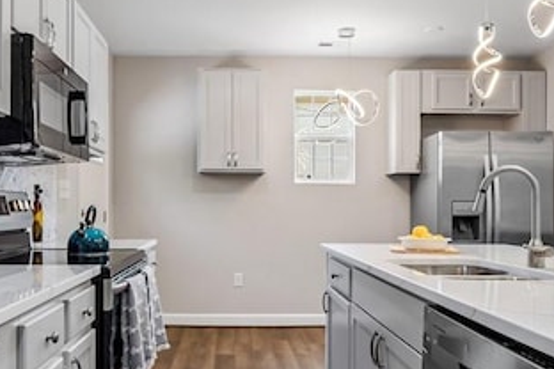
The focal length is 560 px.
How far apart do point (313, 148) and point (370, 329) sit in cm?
325

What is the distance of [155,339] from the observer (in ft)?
8.36

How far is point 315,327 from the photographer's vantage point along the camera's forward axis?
512 centimetres

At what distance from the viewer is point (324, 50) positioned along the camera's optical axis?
16.4ft

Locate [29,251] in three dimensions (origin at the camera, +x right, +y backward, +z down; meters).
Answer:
(-1.14, -2.49, 0.30)

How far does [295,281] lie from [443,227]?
143 centimetres

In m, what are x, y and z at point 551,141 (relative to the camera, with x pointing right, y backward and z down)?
(2.17, -4.55, -0.35)

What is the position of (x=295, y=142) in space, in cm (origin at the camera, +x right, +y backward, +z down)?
(16, -522, -39)

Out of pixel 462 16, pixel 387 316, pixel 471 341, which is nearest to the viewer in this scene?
pixel 471 341

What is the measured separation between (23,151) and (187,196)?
9.62 ft

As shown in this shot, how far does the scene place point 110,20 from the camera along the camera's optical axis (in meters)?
4.06

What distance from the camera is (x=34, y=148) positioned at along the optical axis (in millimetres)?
2051

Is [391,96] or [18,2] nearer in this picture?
[18,2]

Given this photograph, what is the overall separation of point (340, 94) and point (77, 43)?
1871 mm

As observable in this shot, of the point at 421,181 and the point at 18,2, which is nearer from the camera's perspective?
the point at 18,2

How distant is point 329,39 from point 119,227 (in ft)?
8.17

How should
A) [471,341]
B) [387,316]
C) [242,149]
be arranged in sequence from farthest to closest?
[242,149] → [387,316] → [471,341]

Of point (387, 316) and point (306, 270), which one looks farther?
point (306, 270)

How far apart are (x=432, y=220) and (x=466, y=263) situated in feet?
7.54

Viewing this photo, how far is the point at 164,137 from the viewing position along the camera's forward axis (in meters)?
5.09

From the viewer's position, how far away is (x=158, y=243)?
5.04 m

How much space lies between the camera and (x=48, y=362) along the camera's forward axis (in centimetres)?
147

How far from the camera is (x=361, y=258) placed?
2.40 metres
